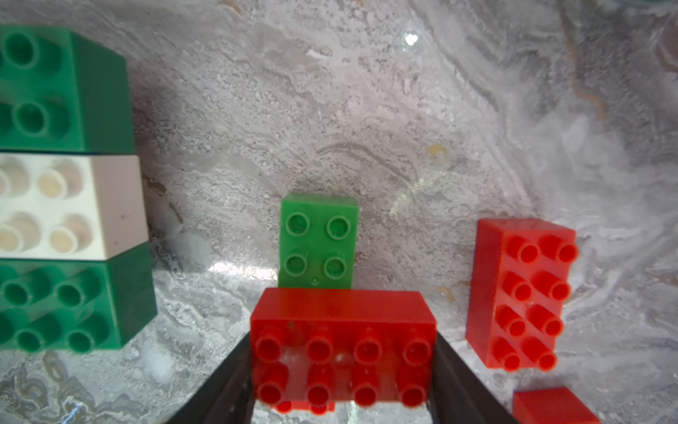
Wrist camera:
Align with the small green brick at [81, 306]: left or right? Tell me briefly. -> Going by the photo, left.
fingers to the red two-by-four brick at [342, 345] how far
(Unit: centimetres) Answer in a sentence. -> The gap is 2.0 cm.
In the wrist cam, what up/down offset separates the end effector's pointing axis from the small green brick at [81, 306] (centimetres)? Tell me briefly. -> A correction of 2.7 cm up.
